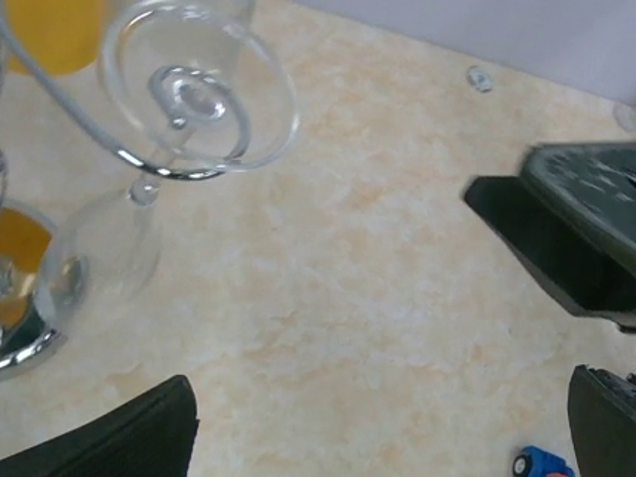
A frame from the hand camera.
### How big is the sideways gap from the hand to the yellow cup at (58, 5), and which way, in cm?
Left: 17.7 cm

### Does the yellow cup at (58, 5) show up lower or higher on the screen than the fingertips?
Higher

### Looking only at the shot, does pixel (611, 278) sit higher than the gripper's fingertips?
Yes

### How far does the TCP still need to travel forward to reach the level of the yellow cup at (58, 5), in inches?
Approximately 10.1 in

